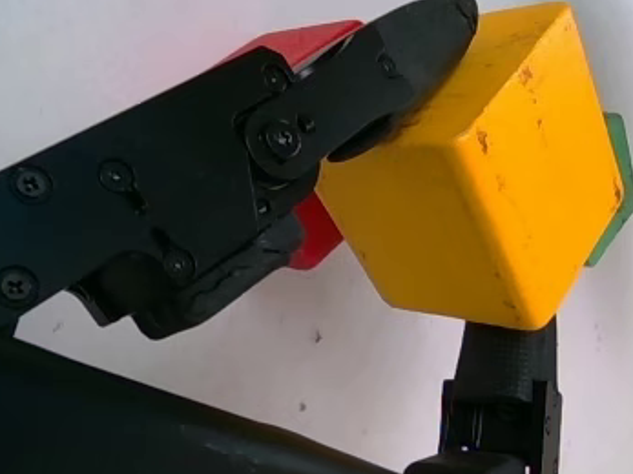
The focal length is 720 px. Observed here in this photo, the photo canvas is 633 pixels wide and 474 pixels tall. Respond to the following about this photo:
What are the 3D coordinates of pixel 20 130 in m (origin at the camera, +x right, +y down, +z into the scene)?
(-0.070, -0.025, 0.183)

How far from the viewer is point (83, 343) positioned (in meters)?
0.200

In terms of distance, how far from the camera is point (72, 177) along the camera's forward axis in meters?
0.078

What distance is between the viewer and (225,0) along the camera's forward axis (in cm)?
21.5

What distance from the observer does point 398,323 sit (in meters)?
0.281

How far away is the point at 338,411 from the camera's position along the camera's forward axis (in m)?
0.266

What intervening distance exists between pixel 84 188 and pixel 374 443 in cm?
22.6

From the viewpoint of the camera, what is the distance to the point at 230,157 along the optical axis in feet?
0.291

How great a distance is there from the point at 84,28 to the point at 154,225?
125 millimetres

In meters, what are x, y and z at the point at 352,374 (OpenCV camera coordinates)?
(0.014, 0.052, 0.268)

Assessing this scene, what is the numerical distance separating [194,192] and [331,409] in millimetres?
191

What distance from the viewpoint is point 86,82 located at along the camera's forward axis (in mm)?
192

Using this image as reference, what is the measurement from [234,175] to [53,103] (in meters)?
0.115

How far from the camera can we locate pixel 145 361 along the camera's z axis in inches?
8.35

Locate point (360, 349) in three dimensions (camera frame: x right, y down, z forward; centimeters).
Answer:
(1.7, 4.3, 26.9)

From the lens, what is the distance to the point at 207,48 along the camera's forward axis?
0.698ft

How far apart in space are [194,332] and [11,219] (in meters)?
0.151
